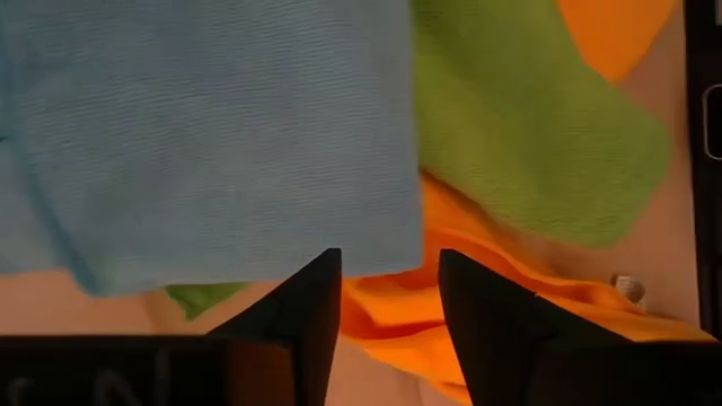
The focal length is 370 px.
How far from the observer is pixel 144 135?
12.1 cm

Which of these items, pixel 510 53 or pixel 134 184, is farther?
pixel 510 53

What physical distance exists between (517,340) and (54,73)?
15.0 cm

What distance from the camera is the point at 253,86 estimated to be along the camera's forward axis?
4.90 inches

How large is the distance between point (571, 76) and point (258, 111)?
0.118 metres

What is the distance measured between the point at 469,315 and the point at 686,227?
236mm

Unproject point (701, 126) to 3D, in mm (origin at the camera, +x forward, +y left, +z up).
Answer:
(214, -200, 47)

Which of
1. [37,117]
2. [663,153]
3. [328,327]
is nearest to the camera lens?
[328,327]

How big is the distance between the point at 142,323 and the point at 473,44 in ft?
0.696

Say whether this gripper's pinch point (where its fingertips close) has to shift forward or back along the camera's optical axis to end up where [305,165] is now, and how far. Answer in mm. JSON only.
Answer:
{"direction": "forward", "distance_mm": 23}

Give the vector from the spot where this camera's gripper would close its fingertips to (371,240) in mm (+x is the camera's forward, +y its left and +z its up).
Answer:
(28, 7, 6)

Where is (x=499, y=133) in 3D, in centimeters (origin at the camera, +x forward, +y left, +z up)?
(15.4, -5.7, 3.1)

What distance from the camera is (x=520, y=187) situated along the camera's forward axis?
155 millimetres

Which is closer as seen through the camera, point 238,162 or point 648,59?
point 238,162

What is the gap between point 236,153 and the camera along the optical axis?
0.421 ft

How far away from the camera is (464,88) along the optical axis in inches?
6.13

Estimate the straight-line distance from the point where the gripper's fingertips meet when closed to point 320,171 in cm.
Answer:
4.7

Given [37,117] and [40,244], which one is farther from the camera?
[40,244]

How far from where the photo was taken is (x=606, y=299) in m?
0.211

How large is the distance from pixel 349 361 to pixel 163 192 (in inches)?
5.54

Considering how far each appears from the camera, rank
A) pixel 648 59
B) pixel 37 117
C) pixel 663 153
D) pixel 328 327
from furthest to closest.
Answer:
1. pixel 648 59
2. pixel 663 153
3. pixel 37 117
4. pixel 328 327

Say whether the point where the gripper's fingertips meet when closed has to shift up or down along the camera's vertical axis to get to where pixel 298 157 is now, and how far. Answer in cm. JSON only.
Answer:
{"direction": "up", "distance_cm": 3.7}

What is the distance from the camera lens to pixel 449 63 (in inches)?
6.15

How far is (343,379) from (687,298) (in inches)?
9.13

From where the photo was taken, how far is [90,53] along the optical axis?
0.116 metres

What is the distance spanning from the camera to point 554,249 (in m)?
0.219

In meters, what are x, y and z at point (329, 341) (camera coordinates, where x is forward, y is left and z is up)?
(0.090, 0.008, -0.033)
